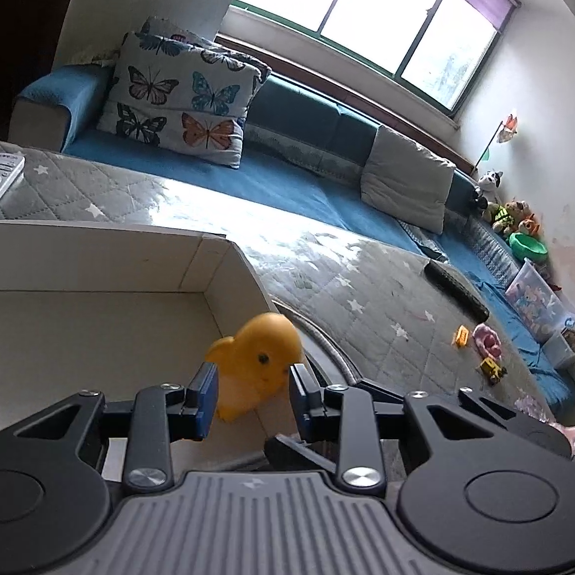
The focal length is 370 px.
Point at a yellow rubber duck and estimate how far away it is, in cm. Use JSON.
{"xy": [253, 359], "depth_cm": 22.6}
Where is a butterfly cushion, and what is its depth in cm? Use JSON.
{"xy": [176, 95], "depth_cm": 134.3}
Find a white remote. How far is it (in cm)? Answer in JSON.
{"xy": [3, 169], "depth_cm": 35.0}
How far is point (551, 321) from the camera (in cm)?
144.0
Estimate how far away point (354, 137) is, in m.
1.82
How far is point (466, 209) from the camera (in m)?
2.15
